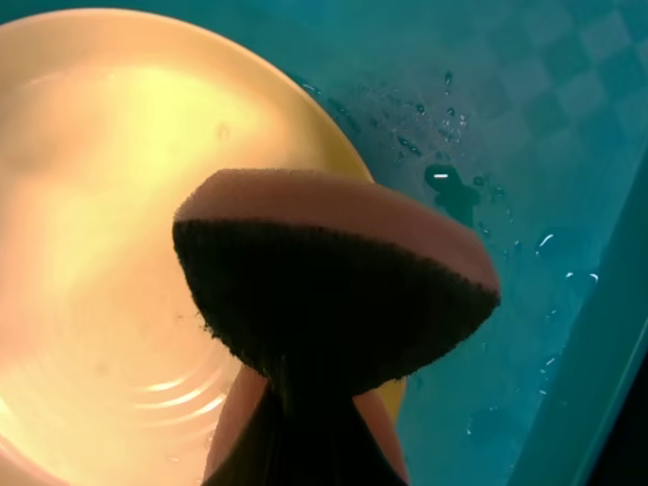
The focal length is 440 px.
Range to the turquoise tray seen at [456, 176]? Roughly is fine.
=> About 14 centimeters from the camera.
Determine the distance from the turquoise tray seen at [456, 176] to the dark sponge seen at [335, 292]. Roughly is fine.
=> That's roughly 9 centimeters.
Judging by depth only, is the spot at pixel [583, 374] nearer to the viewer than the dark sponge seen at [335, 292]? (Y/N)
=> N
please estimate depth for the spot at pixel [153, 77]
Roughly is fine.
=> Looks like 14 centimeters.
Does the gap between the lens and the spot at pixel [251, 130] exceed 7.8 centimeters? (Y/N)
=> Y
